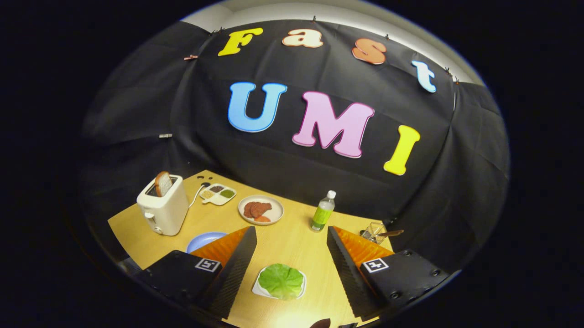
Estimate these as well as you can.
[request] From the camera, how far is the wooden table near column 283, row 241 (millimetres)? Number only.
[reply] 487
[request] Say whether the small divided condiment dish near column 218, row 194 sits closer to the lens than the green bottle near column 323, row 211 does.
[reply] No
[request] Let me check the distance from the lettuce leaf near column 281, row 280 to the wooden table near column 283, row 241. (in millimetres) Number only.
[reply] 184
